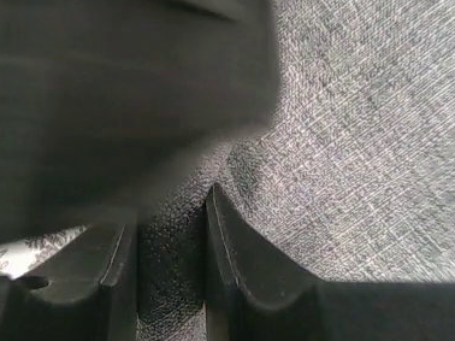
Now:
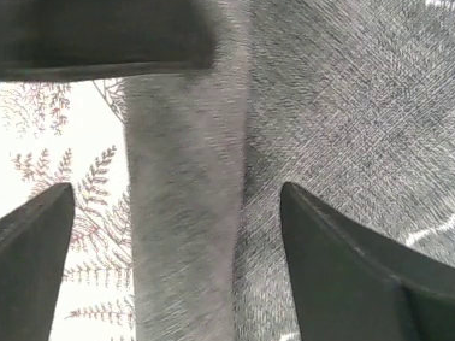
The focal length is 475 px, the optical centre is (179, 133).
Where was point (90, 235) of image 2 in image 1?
hidden
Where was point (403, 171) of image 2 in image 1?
out of view
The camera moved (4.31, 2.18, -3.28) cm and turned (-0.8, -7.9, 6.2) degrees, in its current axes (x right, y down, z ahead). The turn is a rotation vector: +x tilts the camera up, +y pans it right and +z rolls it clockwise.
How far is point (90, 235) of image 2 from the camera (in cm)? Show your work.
Match in image 1: hidden, so can't triangulate
Estimated depth ≈ 21.1 cm
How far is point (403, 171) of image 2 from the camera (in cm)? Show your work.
Match in image 1: out of view, so can't triangulate
Estimated depth ≈ 16.8 cm
